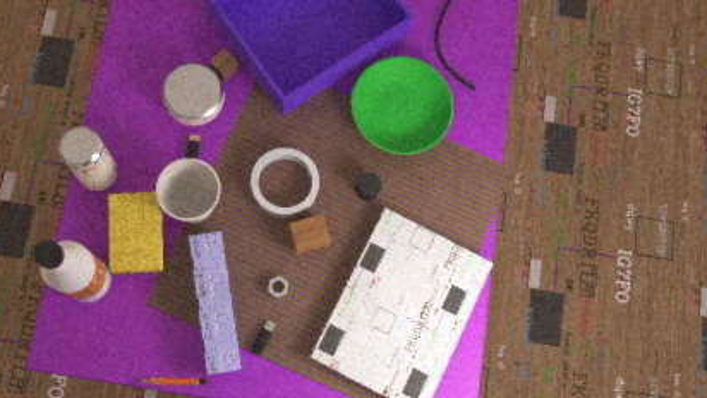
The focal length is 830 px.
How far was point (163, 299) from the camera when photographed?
110.6 cm

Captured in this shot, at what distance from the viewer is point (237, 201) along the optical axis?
3.767 feet

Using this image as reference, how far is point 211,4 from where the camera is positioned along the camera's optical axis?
1.146 meters

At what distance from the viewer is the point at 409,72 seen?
120.7 centimetres

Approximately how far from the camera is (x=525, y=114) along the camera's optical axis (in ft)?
6.384

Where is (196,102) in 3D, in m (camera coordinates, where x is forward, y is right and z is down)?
(1.136, -0.219, -0.135)

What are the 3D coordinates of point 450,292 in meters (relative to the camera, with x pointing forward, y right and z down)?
(1.133, 0.130, 0.126)

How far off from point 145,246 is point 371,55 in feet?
1.390

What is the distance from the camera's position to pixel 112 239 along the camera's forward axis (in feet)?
3.561

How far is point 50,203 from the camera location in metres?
1.765

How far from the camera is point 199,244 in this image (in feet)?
3.578

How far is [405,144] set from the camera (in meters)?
1.184

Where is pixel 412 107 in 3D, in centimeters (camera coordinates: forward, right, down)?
(120.6, 8.4, -13.4)
